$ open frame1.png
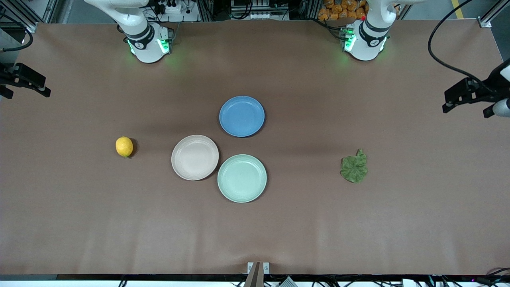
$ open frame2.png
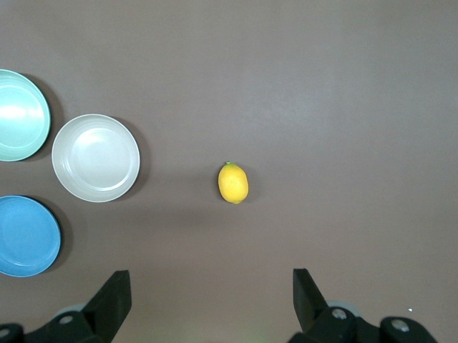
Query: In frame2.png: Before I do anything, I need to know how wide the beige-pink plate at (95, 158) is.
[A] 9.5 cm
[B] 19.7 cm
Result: [B] 19.7 cm
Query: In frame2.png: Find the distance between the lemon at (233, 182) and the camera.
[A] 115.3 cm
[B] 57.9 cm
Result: [B] 57.9 cm
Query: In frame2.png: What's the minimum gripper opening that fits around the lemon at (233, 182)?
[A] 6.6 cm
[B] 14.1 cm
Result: [A] 6.6 cm
